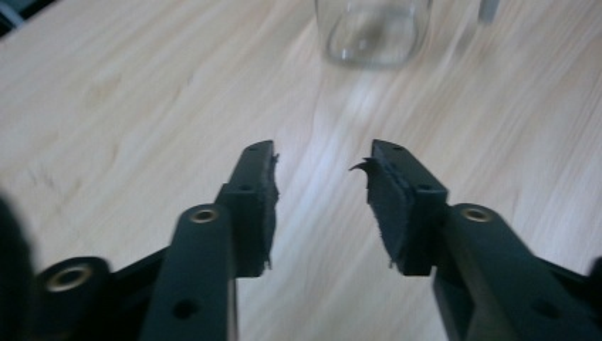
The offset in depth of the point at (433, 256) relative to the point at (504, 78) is -12cm.
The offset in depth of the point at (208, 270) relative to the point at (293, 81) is -17cm.
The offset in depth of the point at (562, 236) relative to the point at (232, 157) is -6cm.
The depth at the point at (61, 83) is 28cm.
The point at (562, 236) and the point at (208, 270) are 17cm apart.
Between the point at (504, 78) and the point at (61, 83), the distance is 36cm.
